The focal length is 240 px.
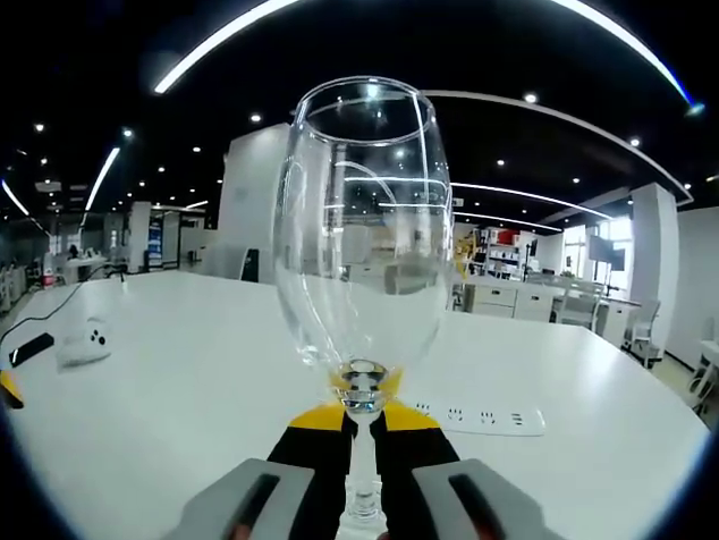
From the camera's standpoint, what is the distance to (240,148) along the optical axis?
2.496 meters

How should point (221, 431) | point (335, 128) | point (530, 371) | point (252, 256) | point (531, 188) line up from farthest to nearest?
1. point (531, 188)
2. point (252, 256)
3. point (530, 371)
4. point (221, 431)
5. point (335, 128)

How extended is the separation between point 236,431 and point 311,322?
0.738 ft

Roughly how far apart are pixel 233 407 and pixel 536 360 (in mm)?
578

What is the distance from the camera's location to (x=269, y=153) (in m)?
2.413

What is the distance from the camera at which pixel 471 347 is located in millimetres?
488

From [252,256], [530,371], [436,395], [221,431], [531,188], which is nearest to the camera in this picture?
[221,431]

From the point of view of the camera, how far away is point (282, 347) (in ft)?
1.455

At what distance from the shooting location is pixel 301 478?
0.044 meters

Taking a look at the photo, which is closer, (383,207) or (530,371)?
(383,207)

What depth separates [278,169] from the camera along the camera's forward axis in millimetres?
2403

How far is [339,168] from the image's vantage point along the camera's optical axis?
7.4cm

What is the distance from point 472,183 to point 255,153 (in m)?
4.038

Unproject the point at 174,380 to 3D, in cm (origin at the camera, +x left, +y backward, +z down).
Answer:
(27.8, -24.9, 15.8)

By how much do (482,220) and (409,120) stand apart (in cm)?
560.5

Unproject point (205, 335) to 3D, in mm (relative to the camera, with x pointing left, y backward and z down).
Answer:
(343, -440, 139)

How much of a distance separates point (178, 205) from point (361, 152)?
20.948 ft

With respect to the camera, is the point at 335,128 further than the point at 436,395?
No

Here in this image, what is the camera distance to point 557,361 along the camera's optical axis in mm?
376

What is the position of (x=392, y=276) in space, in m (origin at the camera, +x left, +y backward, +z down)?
(-0.011, -0.077, 0.002)

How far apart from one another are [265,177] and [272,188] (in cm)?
18.4

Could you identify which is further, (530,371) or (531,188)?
(531,188)

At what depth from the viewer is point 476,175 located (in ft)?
13.111
